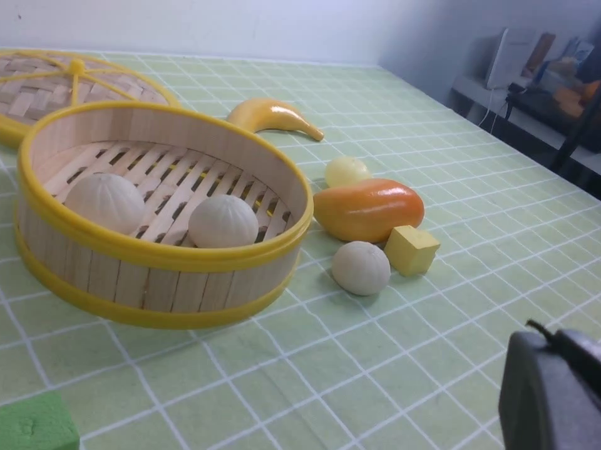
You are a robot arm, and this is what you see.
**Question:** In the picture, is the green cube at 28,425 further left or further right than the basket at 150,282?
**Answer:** left

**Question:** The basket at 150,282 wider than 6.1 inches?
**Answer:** Yes

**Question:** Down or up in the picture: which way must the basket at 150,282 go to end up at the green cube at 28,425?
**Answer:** down

